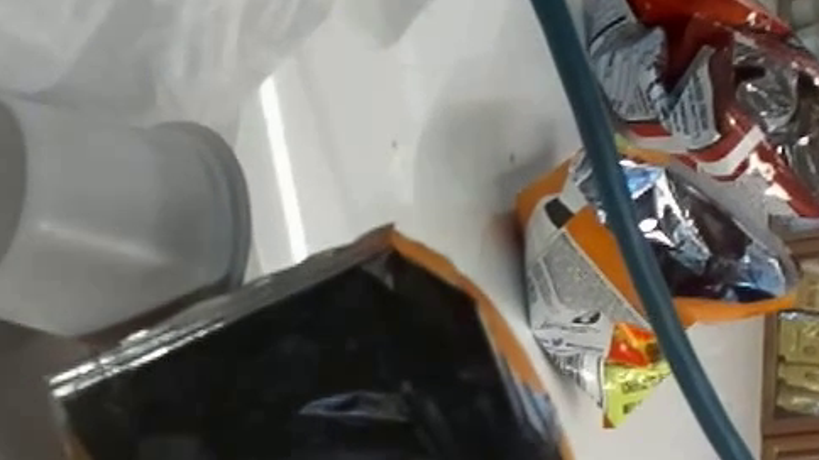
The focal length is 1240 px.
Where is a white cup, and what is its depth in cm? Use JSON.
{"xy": [76, 210], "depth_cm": 20.5}
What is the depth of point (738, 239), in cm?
42.5
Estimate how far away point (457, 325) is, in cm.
21.1
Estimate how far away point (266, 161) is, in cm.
32.5
